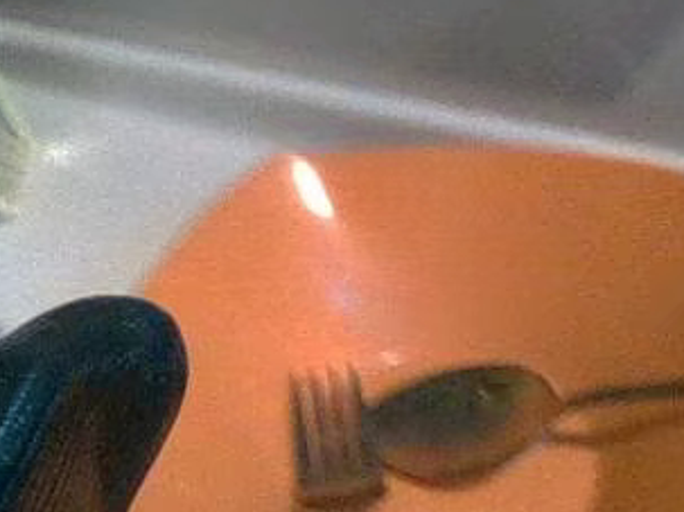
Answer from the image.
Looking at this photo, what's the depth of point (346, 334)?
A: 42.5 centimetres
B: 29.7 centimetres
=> B
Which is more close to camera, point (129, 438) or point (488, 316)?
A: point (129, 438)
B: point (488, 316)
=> A
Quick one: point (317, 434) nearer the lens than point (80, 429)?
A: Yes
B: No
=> B
